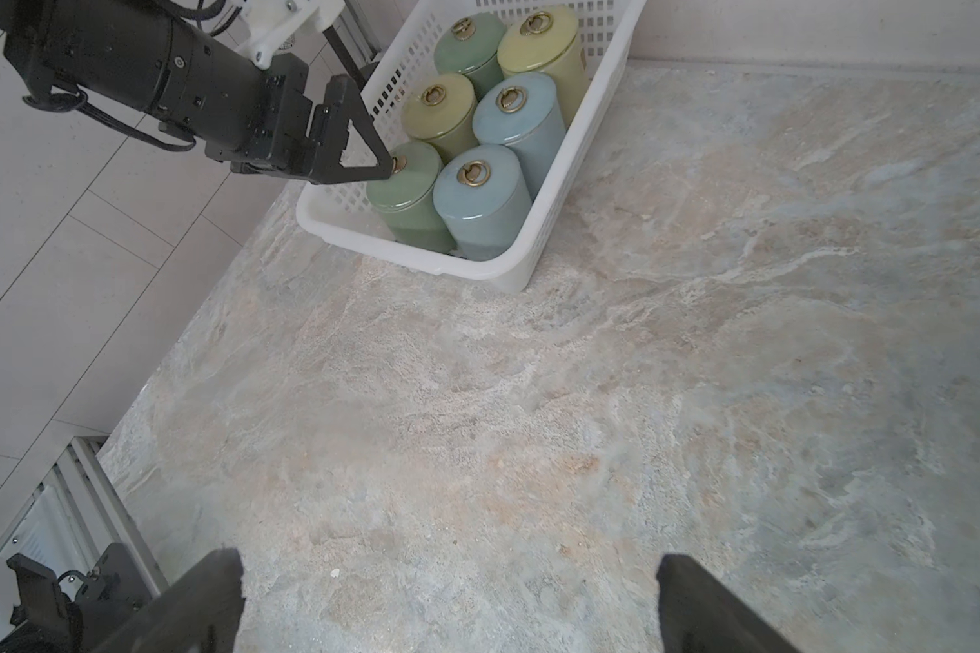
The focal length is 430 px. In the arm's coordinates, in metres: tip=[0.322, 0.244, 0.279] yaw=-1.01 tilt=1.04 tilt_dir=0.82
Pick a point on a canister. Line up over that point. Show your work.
Canister: at (480, 194)
Where the gripper would land: (601, 584)
Offset right in the picture ≈ -0.043 m
Offset up in the picture ≈ 0.273 m
Picture right, in the arm's axes = (cos(yaw), sin(yaw)) = (cos(-1.01), sin(-1.01)) = (0.532, -0.847)
Picture up, in the arm's axes = (-sin(yaw), cos(yaw)) = (0.847, 0.532)
Move = offset right · picture right + offset up · picture up = -0.043 · (0.532, -0.847) + 0.273 · (0.847, 0.532) = (0.208, 0.182) m
Target = tip + move = (0.322, 0.244) + (0.208, 0.182) = (0.530, 0.426) m
Length of the move = √(0.208² + 0.182²) = 0.276 m
Lined up to begin with (within 0.02 m)? 0.276 ≥ 0.02, so no
